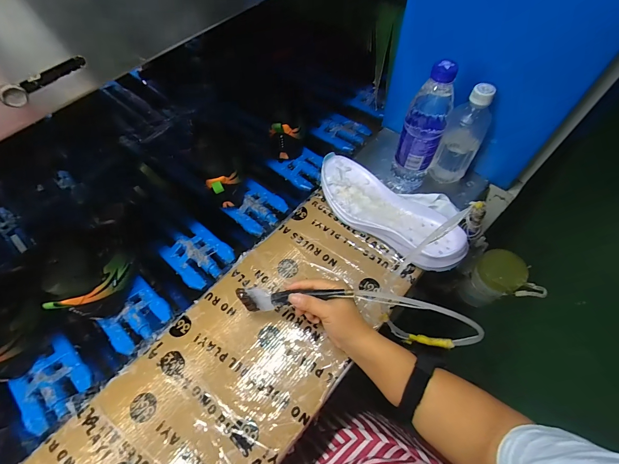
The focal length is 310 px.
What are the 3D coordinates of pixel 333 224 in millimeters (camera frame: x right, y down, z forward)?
(42, -14, 538)

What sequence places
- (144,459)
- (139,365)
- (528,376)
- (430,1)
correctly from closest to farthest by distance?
(144,459) → (139,365) → (430,1) → (528,376)

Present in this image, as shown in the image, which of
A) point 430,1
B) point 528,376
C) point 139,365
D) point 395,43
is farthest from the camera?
point 528,376

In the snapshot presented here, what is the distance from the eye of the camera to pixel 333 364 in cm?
42.1

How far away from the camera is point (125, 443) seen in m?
0.38

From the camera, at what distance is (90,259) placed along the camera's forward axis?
45.8 centimetres

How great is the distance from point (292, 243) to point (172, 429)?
302 mm

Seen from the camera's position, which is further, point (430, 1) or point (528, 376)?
point (528, 376)

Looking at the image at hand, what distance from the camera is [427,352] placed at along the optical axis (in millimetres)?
473

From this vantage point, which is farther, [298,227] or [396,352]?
[298,227]

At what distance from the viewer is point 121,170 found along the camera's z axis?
0.69 meters

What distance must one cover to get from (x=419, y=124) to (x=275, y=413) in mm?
443

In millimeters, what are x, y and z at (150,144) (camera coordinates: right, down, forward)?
(-388, -214, 746)

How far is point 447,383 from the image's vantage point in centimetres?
36.5

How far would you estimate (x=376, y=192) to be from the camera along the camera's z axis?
1.799 ft

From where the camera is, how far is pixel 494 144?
20.69 inches

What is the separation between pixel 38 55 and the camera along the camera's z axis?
0.59 meters

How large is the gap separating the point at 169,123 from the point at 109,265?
0.42 metres

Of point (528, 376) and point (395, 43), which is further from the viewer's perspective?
point (528, 376)

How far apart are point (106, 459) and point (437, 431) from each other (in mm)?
400

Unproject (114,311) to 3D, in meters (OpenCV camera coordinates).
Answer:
(-0.312, 0.127, 0.492)

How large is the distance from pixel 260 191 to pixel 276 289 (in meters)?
0.24

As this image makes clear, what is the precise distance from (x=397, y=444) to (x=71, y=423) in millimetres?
446
